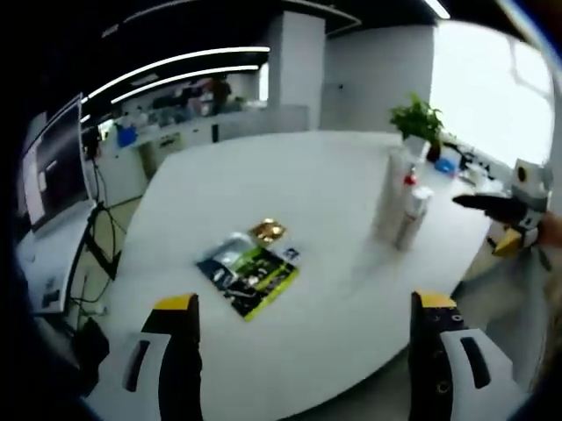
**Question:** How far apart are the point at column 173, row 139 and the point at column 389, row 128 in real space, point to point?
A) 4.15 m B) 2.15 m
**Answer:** A

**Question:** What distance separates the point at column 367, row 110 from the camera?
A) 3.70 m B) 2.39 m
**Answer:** B

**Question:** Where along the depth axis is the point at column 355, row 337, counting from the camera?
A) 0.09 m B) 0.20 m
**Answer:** B

